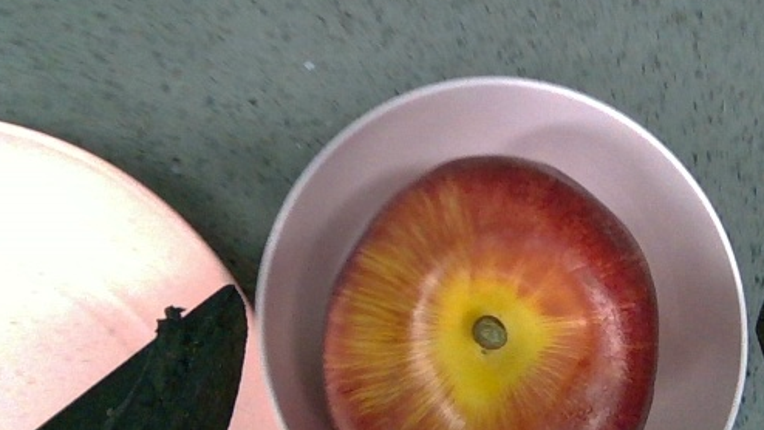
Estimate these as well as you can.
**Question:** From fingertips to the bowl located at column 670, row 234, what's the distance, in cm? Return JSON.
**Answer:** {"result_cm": 7.9}

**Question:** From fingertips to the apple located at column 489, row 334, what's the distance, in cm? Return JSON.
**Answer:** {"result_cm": 2.1}

